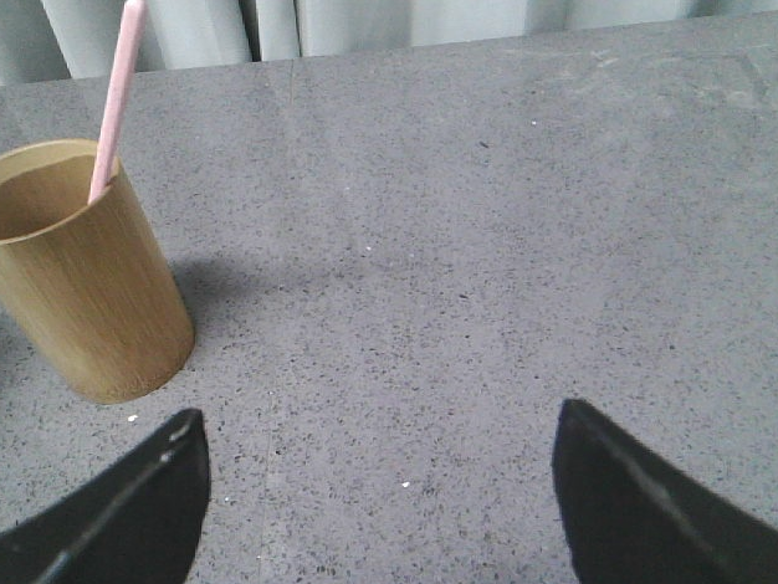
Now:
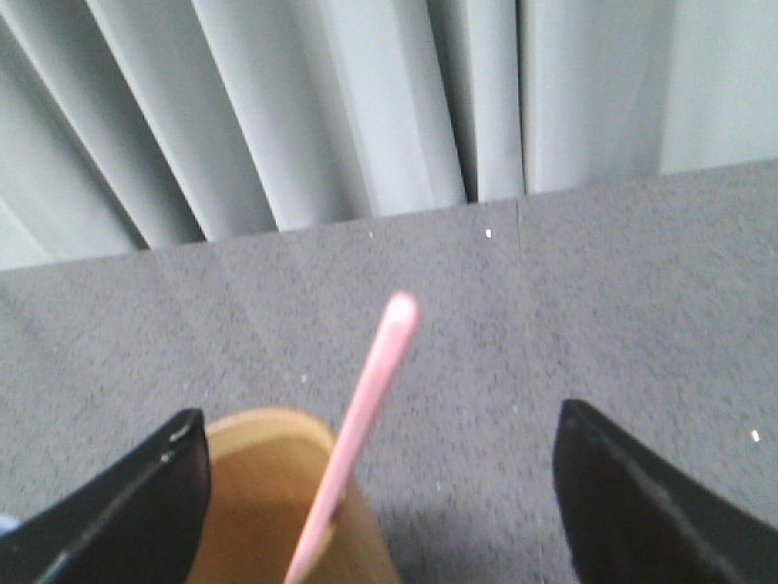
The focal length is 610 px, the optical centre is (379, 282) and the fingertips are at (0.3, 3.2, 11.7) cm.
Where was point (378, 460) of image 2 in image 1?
[163, 234]
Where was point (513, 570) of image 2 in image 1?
[260, 286]
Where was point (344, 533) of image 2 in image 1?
[117, 192]
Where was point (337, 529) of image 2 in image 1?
[111, 188]
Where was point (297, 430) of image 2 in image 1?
[83, 152]
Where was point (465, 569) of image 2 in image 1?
[226, 288]
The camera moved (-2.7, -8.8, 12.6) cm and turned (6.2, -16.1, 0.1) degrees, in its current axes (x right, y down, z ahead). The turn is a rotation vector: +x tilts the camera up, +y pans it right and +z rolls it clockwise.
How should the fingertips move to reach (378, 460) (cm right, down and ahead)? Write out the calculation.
In image 1: (163, 234)
Lens distortion: small
Corrected for the turn = (163, 234) rotated by (-6.2, 16.1, -0.1) degrees = (343, 302)
Shift in y = 302 - 460 = -158 px
Pixels from centre = 302 - 282 = 20 px
Depth = (focal length * move down - pixels from centre * move ahead) / shift = (610 * (-8.8) - 20 * 12.6) / (-158) = (-5368 - 252) / (-158) = -5620 / (-158) = 35.6 cm
Right of the camera = (x - centre x) * depth / focal length = (378 - 379) * 35.6 / 610 = -0.1 cm
Down from the camera = (y - centre y) * depth / focal length = (460 - 282) * 35.6 / 610 = 10.4 cm
From the fingertips = (right, down, depth) - fingertips = (-0.1, 10.4, 35.6) - (0.3, 3.2, 11.7) = (-0.4, 7.2, 23.9) cm
Between the fingers? no
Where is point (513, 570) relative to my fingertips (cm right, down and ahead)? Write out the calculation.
In image 1: (260, 286)
Lens distortion: small
Corrected for the turn = (260, 286) rotated by (-6.2, 16.1, -0.1) degrees = (433, 352)
Shift in y = 352 - 570 = -218 px
Pixels from centre = 352 - 282 = 70 px
Depth = (focal length * move down - pixels from centre * move ahead) / shift = (610 * (-8.8) - 70 * 12.6) / (-218) = (-5368 - 882) / (-218) = -6250 / (-218) = 28.7 cm
Right of the camera ≈ 6.2 cm
Down from the camera ≈ 13.4 cm
From the fingertips = (right, down, depth) - fingertips = (6.2, 13.4, 28.7) - (0.3, 3.2, 11.7) = (5.9, 10.2, 17.0) cm
Between the fingers? no
